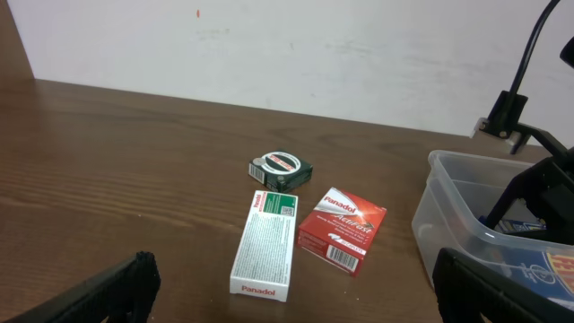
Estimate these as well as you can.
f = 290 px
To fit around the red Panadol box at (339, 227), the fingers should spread 6.8 cm.
